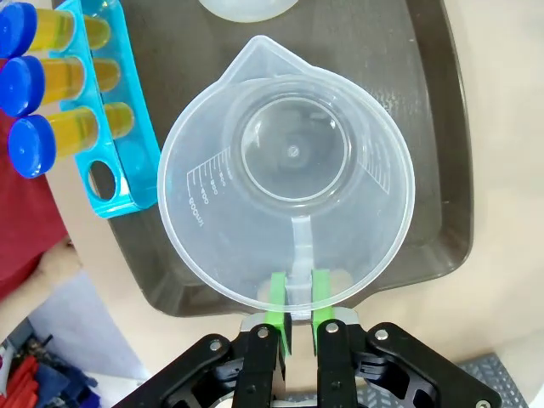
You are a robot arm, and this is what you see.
[INFO] more distant: the spot at pixel [156, 358] or the blue rack at [108, 169]: the spot at pixel [156, 358]
[INFO] the spot at pixel [429, 217] z distance from camera: 9.1 in
[INFO] farther item, the spot at pixel [199, 176] vs the spot at pixel [70, 322]: the spot at pixel [70, 322]
